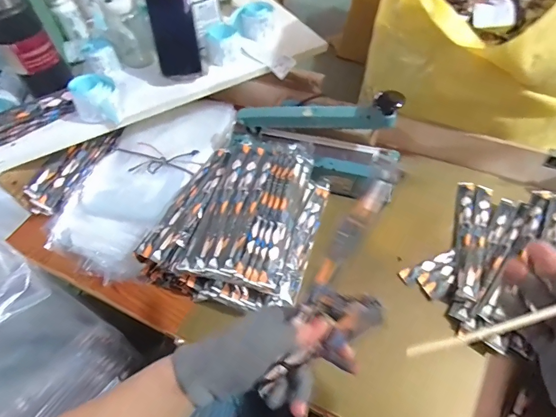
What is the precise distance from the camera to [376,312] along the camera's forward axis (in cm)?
28.8

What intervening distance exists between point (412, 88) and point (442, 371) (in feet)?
1.46

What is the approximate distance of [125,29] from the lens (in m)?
0.74

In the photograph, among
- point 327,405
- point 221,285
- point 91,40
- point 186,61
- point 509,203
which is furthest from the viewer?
point 91,40

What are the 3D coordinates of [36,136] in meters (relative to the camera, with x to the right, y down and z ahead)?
(-0.422, -0.126, 0.636)

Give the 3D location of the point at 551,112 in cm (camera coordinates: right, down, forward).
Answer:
(44.9, -15.8, 59.8)

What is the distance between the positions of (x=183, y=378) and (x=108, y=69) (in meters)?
0.62

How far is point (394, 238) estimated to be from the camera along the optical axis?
83.0 centimetres

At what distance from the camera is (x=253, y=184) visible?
1.918 ft

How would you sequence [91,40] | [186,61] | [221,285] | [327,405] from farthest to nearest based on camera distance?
[91,40] > [186,61] > [221,285] > [327,405]

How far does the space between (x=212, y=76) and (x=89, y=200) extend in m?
0.33

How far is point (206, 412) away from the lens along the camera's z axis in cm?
48.8

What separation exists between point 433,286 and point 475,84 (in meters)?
0.31

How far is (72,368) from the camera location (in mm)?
748

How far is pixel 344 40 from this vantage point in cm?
164.1

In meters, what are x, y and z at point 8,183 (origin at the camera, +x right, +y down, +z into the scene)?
(-0.463, -0.044, 0.626)

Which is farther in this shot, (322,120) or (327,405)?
(322,120)

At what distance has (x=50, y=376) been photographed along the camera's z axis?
0.73 m

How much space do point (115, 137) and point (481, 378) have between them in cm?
72.8

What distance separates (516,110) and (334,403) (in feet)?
1.74

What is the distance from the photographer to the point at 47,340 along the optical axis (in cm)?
70.7

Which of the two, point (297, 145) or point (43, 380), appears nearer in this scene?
point (297, 145)
